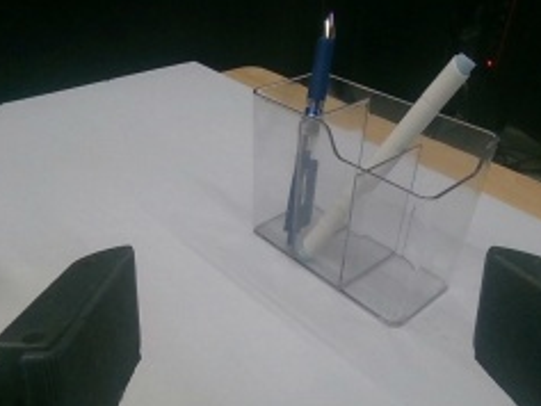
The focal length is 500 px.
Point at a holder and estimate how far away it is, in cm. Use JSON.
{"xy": [366, 220], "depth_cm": 26.2}
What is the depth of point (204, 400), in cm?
24.0
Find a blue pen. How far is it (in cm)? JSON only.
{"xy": [304, 167], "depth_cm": 28.2}
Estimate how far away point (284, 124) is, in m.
0.282
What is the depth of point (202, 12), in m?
1.093
